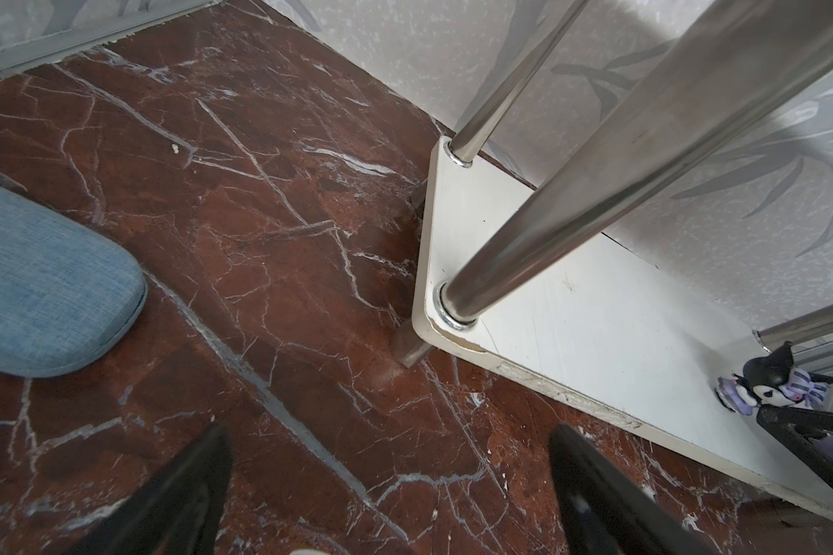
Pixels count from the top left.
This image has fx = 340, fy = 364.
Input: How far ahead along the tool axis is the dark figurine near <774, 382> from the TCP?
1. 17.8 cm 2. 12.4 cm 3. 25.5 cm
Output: 2.
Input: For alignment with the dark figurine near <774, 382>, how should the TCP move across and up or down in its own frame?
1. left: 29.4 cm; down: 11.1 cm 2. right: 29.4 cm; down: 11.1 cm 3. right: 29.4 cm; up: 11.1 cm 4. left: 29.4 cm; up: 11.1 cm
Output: 2.
